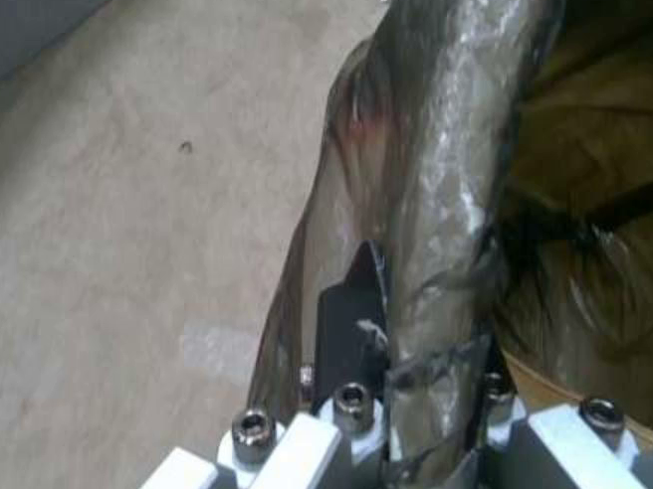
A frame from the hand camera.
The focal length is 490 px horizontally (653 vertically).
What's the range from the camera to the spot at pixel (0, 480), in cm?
42.4 cm.
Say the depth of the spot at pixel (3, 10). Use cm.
69.1 cm.
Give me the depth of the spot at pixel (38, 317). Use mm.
514 mm.
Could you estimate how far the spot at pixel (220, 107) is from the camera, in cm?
69.7 cm.
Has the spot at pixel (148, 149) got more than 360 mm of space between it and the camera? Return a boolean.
True
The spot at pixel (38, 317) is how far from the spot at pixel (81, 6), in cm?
46.2 cm.
